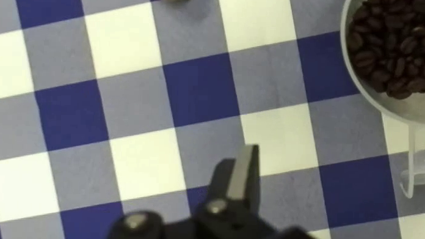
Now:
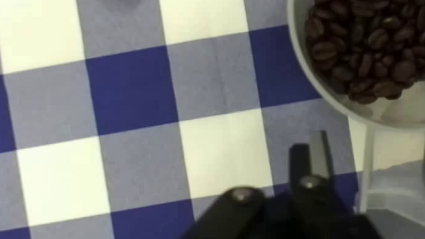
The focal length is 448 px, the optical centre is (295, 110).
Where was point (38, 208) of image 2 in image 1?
[127, 186]
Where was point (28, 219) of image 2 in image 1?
[120, 195]
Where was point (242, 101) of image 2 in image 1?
[292, 97]
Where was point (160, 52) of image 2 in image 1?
[223, 58]
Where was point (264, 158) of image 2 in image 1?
[310, 145]
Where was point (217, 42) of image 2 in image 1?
[270, 49]
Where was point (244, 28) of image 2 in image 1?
[293, 36]
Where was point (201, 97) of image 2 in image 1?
[258, 95]
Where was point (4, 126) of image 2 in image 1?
[99, 120]
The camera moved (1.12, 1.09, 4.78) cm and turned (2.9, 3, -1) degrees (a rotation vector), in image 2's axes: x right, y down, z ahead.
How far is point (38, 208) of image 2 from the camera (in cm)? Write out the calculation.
Same point in image 1: (127, 186)
Lens distortion: small
Corrected for the turn = (127, 186) rotated by (-2.9, -3, 1) degrees = (96, 208)
Disparity in x = 96 − 38 = 58 px
Pixels from centre = 96 − 295 = -199 px
Depth = (focal length × move right − pixels from centre × move ahead) ÷ disparity = (448 × 1.12 − (-199) × 4.78) ÷ 58 = (501.76 − (-951.22)) ÷ 58 = 1452.98 ÷ 58 = 25.1 cm
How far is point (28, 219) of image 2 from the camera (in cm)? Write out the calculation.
Same point in image 1: (120, 195)
Lens distortion: small
Corrected for the turn = (120, 195) rotated by (-2.9, -3, 1) degrees = (89, 218)
Disparity in x = 89 − 28 = 61 px
Pixels from centre = 89 − 295 = -206 px
Depth = (focal length × move right − pixels from centre × move ahead) ÷ disparity = (448 × 1.12 − (-206) × 4.78) ÷ 61 = (501.76 − (-984.68)) ÷ 61 = 1486.44 ÷ 61 = 24.4 cm
